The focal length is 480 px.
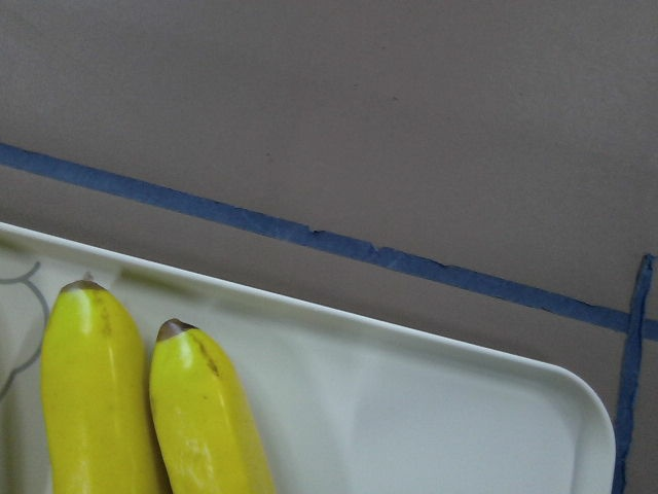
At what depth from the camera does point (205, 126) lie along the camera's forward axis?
229 mm

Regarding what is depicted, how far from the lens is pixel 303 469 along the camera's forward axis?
0.664 feet

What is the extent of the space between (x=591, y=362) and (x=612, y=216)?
74mm

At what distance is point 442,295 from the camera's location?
224mm

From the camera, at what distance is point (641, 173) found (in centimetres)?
24.8

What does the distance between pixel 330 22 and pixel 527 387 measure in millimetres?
203

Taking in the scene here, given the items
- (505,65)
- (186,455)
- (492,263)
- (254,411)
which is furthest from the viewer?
(505,65)

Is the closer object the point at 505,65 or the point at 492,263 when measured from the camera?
the point at 492,263

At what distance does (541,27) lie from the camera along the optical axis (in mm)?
259

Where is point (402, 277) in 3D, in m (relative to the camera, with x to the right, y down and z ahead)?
(0.034, 0.013, 0.224)

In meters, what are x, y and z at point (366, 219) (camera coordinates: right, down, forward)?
(0.018, -0.014, 0.228)

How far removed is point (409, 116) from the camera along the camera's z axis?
24.0 cm

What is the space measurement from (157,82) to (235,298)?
11.2 cm

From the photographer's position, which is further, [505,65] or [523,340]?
[505,65]

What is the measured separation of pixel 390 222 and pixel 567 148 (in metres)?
0.102

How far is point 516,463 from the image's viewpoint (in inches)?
8.30

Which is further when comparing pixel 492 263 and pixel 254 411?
pixel 492 263

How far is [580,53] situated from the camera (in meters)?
0.258

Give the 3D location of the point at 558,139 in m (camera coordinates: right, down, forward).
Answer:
(0.118, -0.057, 0.246)

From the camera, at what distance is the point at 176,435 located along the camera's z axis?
0.171 metres

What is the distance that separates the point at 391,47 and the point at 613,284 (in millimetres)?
163

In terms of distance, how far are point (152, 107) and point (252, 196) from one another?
0.064 metres

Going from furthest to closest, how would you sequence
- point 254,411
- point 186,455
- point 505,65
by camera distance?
point 505,65
point 254,411
point 186,455
